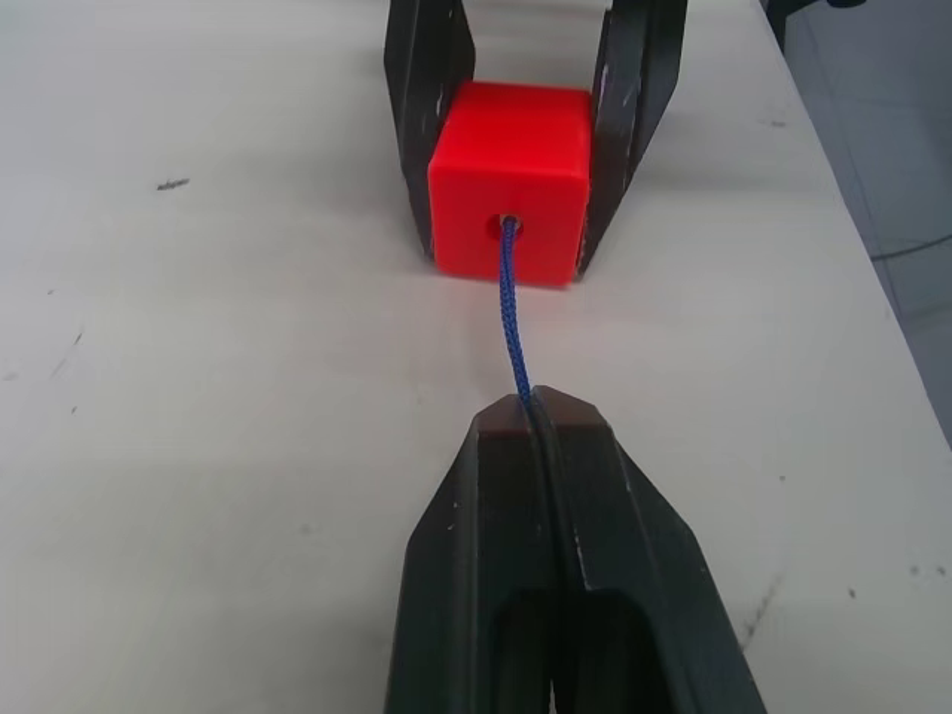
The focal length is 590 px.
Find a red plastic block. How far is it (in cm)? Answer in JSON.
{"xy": [513, 149], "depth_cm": 11.4}
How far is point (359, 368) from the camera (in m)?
0.120
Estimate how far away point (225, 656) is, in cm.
9.1
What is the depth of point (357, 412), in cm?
11.4
